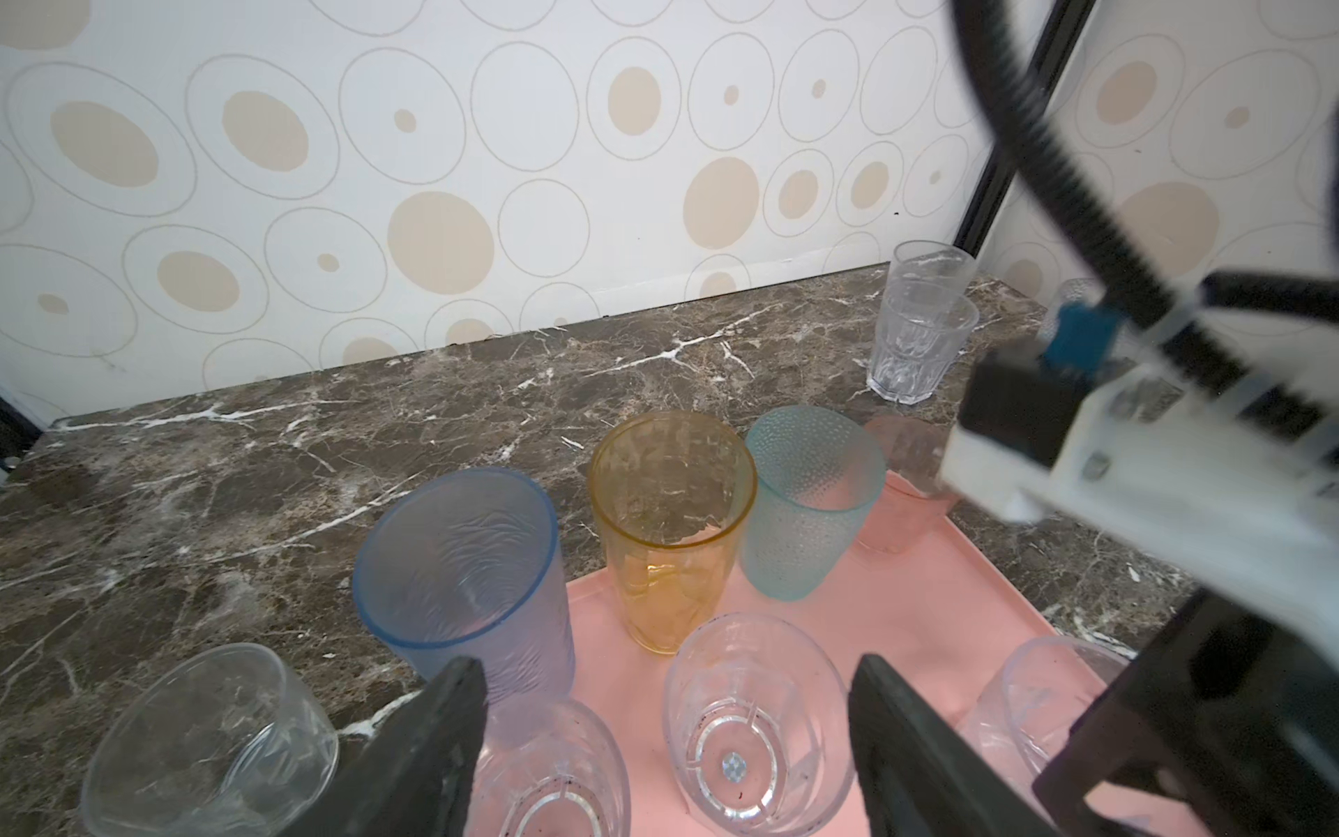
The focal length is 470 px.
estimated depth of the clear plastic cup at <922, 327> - 43.0 centimeters
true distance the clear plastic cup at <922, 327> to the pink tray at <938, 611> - 23.3 centimeters
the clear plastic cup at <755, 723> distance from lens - 28.0 centimeters
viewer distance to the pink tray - 32.7 centimeters
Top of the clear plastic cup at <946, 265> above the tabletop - 8.8 centimeters
